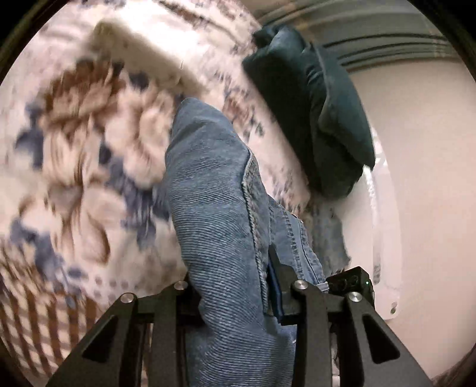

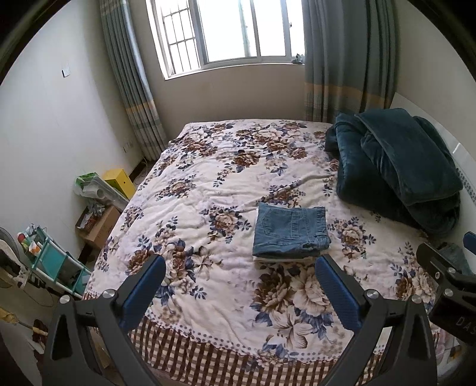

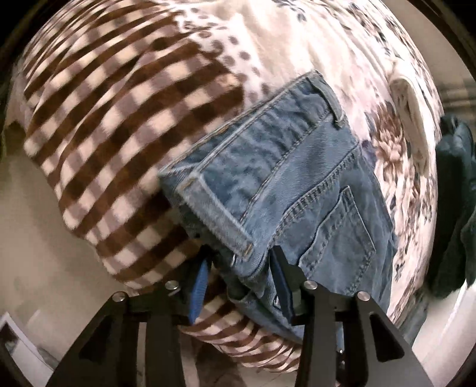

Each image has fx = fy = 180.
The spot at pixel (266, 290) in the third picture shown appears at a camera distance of 0.098 m.
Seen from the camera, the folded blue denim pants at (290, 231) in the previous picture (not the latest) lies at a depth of 0.656 m.
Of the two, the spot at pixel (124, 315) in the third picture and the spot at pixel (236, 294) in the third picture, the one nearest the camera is the spot at pixel (124, 315) in the third picture.
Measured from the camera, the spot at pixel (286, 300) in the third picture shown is 0.069 m away.
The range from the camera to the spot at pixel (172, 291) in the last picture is 0.066 m.
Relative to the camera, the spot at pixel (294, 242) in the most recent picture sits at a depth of 0.118 m.
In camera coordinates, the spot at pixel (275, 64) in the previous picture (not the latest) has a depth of 1.232 m.
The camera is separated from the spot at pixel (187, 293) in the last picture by 0.067 m.
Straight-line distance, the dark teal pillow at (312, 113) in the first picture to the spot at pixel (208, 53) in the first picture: 0.444 m.
